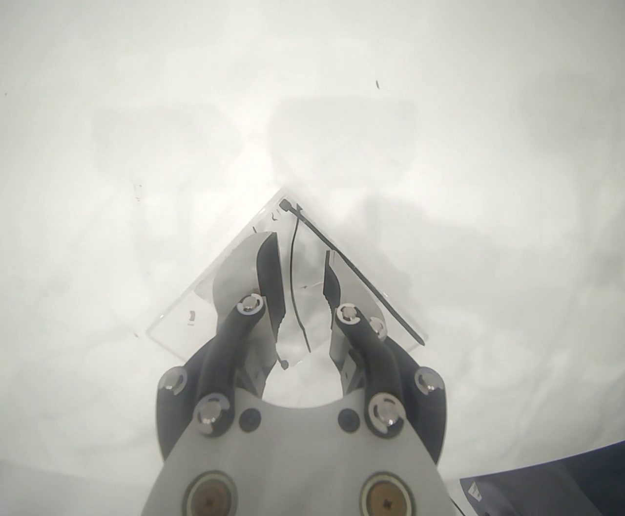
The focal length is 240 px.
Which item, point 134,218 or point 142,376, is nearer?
point 134,218

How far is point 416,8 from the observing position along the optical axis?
0.097 metres

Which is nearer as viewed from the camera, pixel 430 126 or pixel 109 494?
pixel 430 126

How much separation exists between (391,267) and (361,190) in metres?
0.049

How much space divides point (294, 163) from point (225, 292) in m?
0.075

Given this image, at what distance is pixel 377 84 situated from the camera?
109 millimetres

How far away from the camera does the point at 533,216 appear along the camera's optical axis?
12.8 centimetres

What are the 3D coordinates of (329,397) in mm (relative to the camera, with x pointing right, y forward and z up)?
(20, 174, -105)

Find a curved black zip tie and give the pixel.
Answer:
(291, 264)

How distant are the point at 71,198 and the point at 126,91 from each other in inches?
2.75

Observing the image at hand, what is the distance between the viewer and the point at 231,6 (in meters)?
0.098

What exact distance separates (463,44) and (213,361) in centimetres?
17.1

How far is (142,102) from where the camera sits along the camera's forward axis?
11.3cm

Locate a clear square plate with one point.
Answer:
(177,327)

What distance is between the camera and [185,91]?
11.1 centimetres

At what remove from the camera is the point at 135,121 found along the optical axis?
11.5cm

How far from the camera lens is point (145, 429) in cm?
19.1

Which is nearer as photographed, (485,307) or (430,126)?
(430,126)

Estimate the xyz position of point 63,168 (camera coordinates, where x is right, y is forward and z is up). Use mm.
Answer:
(-136, 123, 51)
